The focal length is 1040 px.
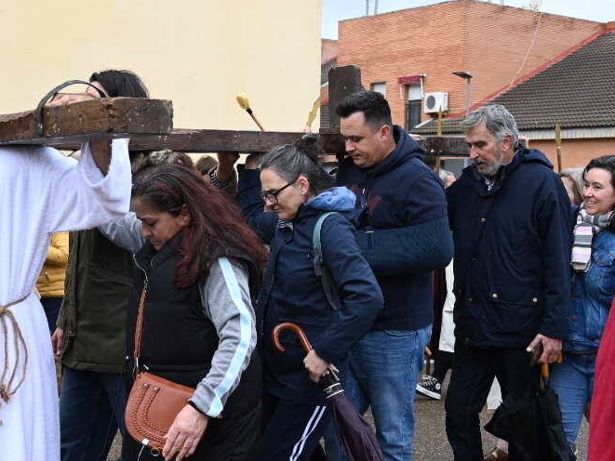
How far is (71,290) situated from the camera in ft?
14.4

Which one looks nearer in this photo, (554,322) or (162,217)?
(162,217)

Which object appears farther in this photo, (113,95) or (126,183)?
(113,95)

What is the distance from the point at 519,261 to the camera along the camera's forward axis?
484 centimetres

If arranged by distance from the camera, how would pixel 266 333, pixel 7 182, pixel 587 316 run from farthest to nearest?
pixel 587 316 → pixel 266 333 → pixel 7 182

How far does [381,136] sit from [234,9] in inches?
262

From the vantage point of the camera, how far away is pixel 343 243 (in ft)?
13.7

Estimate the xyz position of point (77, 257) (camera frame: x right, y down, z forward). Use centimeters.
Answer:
(-97, 12, 439)

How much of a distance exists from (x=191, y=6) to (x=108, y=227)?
7090mm

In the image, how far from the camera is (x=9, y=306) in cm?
351

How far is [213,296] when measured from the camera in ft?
11.8

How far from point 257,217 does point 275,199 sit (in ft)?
3.22

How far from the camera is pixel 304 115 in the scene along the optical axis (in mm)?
11763

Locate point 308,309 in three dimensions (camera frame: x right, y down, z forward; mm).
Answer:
(3, 324, 4224)

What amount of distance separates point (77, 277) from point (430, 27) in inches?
1220

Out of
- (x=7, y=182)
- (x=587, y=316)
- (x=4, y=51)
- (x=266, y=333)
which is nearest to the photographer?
(x=7, y=182)

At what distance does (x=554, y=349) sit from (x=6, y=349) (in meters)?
2.49

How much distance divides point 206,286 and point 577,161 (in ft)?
87.5

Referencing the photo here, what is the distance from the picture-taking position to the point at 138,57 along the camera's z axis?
10.6 m

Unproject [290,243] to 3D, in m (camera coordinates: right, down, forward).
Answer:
(-0.07, 0.05, 4.30)

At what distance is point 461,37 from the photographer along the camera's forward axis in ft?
108

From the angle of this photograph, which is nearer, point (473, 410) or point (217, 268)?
point (217, 268)

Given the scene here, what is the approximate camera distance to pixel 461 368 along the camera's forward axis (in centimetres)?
510
